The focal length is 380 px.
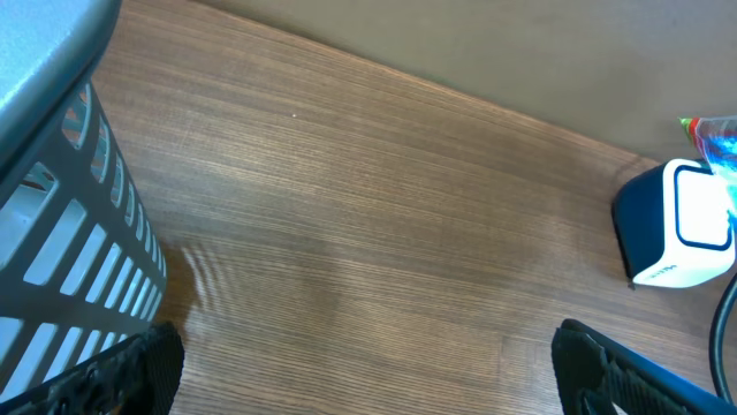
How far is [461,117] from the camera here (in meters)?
0.45

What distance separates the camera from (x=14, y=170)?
7.8 cm

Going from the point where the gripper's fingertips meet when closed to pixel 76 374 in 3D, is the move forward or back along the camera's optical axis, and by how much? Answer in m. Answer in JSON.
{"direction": "back", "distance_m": 0.029}

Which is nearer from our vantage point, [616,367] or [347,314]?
[616,367]

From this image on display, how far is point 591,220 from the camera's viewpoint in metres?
0.44

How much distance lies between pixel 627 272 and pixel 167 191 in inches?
19.39

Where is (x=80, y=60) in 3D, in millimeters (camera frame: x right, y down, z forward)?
(-66, -34, 84)

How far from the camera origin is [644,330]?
0.40 meters

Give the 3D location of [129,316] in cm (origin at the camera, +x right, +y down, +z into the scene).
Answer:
(-14.0, 6.2, 21.5)

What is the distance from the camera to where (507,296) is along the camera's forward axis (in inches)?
14.86

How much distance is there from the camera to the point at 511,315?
371mm

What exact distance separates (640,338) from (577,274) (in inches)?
3.60

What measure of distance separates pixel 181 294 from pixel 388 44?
0.34m

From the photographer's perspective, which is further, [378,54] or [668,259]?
[378,54]

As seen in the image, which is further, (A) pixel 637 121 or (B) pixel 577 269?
(A) pixel 637 121

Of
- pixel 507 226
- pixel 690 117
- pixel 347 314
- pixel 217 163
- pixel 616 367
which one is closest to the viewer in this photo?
pixel 616 367

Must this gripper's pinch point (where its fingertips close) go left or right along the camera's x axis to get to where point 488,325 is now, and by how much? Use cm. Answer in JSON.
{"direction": "right", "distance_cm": 11.6}

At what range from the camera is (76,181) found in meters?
0.12

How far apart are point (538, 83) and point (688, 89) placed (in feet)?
0.51

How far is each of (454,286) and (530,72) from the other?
0.26 m

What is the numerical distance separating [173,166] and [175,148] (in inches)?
0.78

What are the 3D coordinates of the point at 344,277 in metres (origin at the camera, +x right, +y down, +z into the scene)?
(-0.023, 0.063, 0.346)

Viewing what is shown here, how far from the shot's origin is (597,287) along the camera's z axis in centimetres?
40.7

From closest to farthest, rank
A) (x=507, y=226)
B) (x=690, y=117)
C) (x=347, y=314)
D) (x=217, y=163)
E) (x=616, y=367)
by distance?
1. (x=616, y=367)
2. (x=347, y=314)
3. (x=217, y=163)
4. (x=507, y=226)
5. (x=690, y=117)

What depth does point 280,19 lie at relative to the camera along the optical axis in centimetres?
42.9

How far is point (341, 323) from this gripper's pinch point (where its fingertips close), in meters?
0.25

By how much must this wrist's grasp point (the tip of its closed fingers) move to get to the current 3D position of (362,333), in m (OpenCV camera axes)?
(-0.006, 0.077, 0.236)
